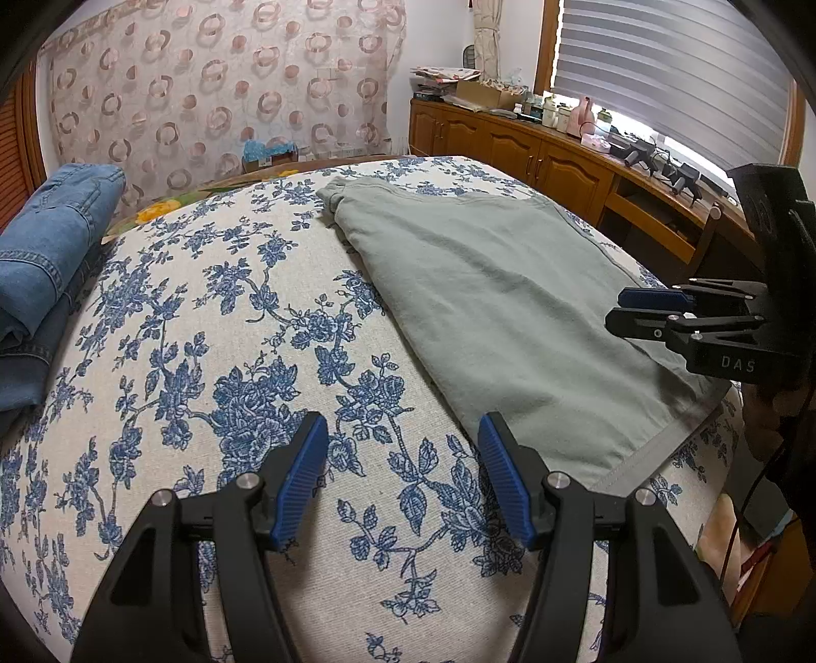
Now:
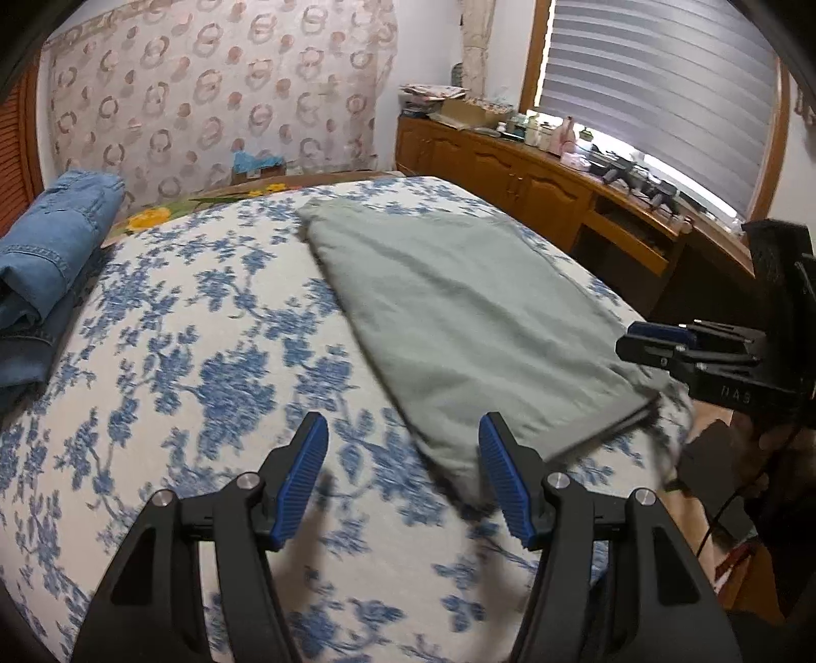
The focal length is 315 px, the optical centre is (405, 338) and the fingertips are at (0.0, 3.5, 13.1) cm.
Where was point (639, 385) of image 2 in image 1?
[703, 393]
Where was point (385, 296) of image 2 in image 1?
[435, 291]
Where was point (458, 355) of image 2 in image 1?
[523, 360]
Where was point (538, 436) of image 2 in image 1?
[621, 461]
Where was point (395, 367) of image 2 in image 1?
[452, 376]
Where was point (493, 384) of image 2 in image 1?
[563, 391]
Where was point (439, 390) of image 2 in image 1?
[504, 399]
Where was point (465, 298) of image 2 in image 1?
[526, 292]
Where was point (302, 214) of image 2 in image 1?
[325, 196]
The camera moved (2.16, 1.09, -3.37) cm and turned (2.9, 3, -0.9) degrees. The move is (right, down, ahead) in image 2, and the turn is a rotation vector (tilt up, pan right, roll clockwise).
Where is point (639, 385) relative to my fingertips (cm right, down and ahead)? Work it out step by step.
Same point in image 1: (703, 393)
Lens distortion: too large to triangulate
Estimated depth: about 17.7 cm
Right of the camera: about 16.7 cm
Down from the camera: about 3.4 cm
From the fingertips = (right, down, depth) - fingertips = (16.7, 3.4, 17.7) - (0.0, 3.5, 13.1) = (16.7, -0.1, 4.6) cm
Is that point where the fingertips would close? no
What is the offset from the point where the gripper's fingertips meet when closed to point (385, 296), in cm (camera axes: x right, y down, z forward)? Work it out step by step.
Same point in image 1: (435, 291)
Lens distortion: small
With the camera's turn undone = (435, 291) rotated by (-2.9, -3, 0.9) degrees = (419, 308)
Disparity in x = 419 - 385 = 34 px
Pixels from centre = 419 - 405 = 14 px
Depth = (focal length * move right - pixels from centre * move ahead) / disparity = (315 * 2.16 - 14 * (-3.37)) / 34 = (680.4 - (-47.18)) / 34 = 727.58 / 34 = 21.4 cm
Right of the camera = (x - centre x) * depth / focal length = (385 - 405) * 21.4 / 315 = -1.4 cm
Down from the camera = (y - centre y) * depth / focal length = (296 - 338) * 21.4 / 315 = -2.9 cm
From the fingertips = (right, down, depth) - fingertips = (-1.4, -2.9, 21.4) - (0.0, 3.5, 13.1) = (-1.4, -6.4, 8.3) cm
Is that point where the fingertips would close? no
